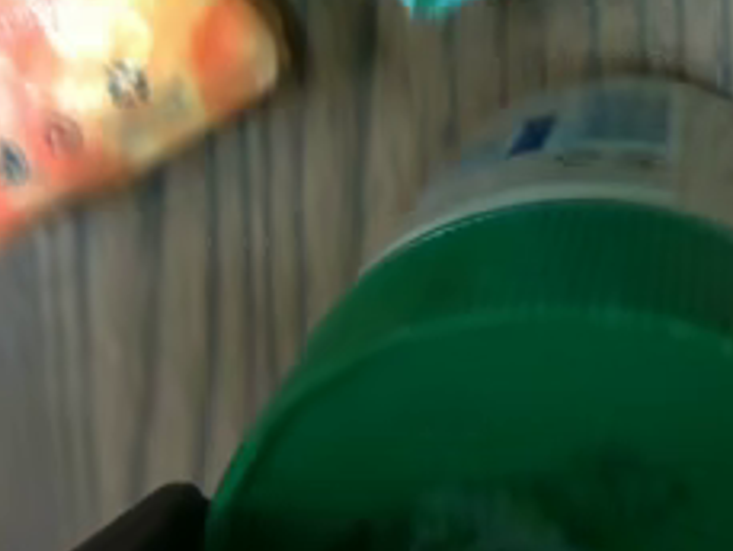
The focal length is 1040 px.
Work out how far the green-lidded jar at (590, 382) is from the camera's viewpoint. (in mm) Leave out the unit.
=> 75
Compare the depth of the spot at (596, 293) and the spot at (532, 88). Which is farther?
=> spot at (532, 88)
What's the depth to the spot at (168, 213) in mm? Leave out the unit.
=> 173
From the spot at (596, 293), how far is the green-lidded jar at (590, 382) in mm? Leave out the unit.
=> 6
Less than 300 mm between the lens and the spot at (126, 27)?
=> yes
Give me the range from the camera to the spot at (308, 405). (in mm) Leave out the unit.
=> 82
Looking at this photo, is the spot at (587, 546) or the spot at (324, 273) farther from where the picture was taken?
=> spot at (324, 273)
